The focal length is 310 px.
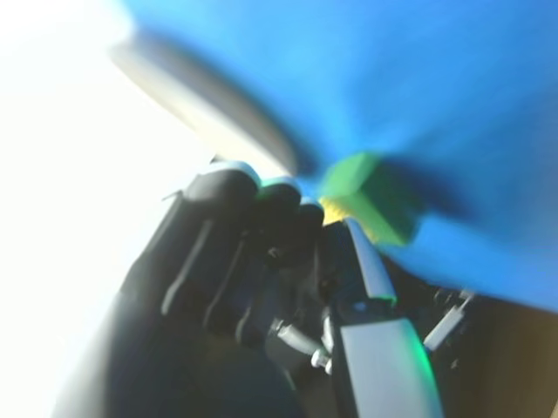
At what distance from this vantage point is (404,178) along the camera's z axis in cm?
15.1

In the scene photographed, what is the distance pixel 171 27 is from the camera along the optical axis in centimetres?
13.8

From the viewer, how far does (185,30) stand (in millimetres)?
133
